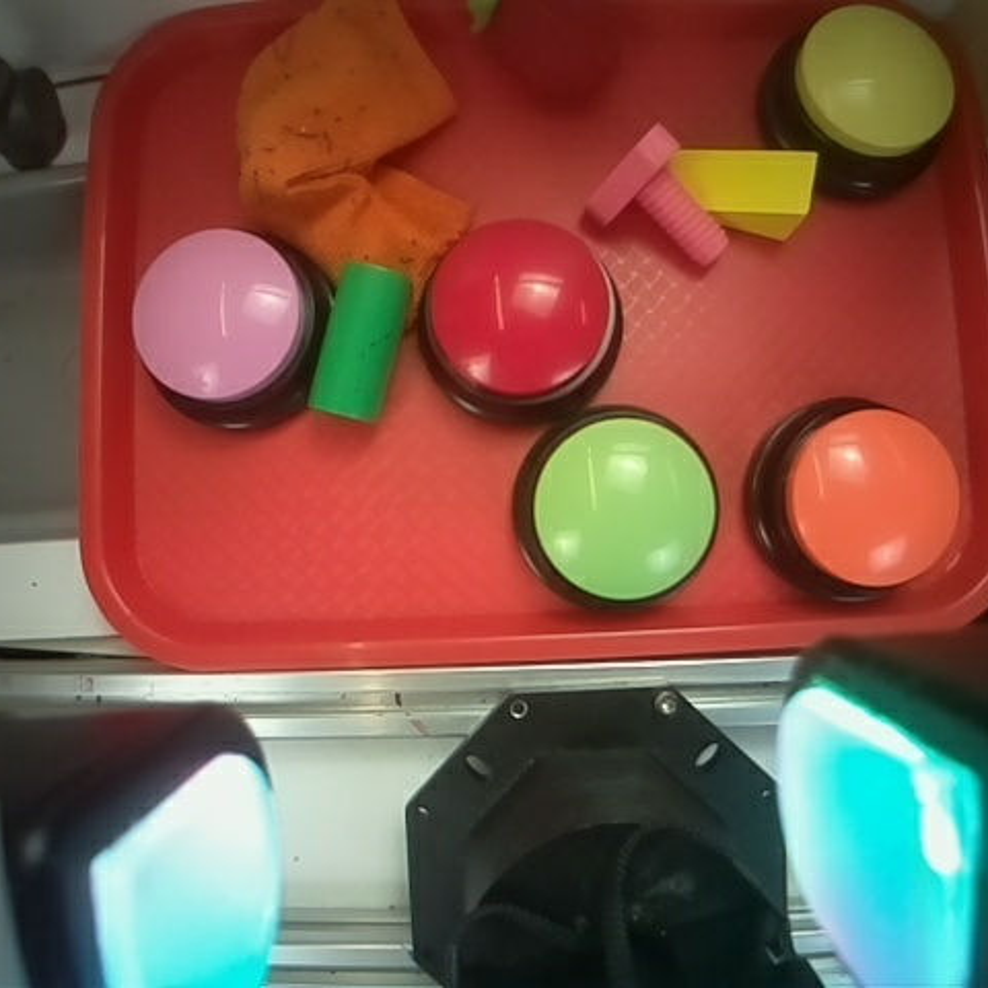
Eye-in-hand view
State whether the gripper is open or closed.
Open

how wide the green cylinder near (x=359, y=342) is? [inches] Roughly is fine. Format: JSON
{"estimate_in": 1}

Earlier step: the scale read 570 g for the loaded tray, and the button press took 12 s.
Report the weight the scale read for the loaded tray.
570 g

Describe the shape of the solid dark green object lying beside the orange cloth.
It is a cylinder.

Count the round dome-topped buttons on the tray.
There are five dome-topped buttons.

